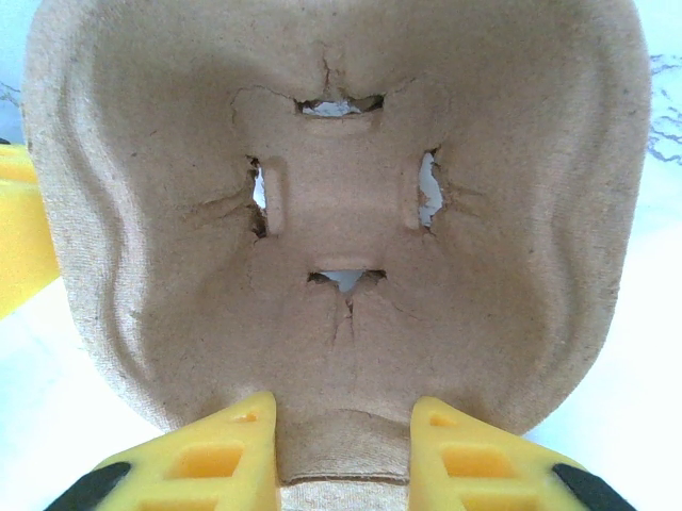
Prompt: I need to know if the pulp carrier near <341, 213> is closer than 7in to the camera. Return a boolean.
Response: True

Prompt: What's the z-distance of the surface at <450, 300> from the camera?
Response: It's about 102mm away.

